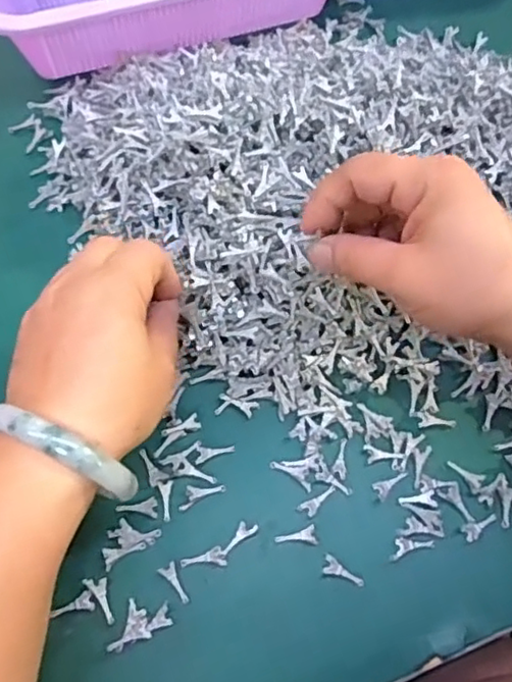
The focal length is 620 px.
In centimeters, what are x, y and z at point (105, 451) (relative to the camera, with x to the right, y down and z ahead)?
(-5.9, 4.3, 24.8)

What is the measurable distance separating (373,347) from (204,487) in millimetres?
122

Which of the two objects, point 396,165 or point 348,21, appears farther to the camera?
point 348,21

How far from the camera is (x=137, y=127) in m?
0.36

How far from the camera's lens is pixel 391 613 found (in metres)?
0.30

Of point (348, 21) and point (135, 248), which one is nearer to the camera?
point (135, 248)

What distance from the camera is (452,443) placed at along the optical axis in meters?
0.34

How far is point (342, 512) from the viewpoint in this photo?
0.32m

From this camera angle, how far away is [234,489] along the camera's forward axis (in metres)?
0.32

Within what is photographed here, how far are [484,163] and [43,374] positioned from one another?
26.4 centimetres

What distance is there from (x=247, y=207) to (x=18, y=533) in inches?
7.84

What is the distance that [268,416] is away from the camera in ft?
1.11

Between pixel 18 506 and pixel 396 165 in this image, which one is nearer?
pixel 18 506

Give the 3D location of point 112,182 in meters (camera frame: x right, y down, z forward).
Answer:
(-0.085, -0.094, 0.365)

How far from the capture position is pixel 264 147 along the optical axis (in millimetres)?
352

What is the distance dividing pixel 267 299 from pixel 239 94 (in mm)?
122

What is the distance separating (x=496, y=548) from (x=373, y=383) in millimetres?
103

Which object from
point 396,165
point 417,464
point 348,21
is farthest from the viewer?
point 348,21

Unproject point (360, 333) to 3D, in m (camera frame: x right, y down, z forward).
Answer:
(0.060, -0.005, 0.354)

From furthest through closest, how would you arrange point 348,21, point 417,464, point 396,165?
point 348,21 → point 417,464 → point 396,165

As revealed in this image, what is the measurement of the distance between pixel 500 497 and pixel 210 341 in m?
0.17

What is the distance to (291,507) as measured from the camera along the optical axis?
32.0 cm

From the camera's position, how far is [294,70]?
14.62 inches
